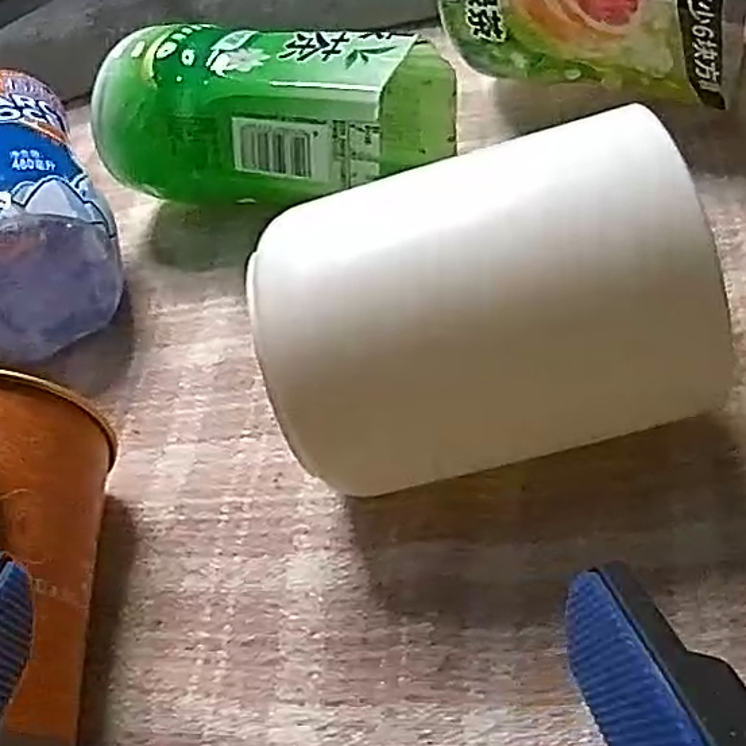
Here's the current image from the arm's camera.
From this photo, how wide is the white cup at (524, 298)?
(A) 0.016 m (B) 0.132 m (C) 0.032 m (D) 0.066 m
D
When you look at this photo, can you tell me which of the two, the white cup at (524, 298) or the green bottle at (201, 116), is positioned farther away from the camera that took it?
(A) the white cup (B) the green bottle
B
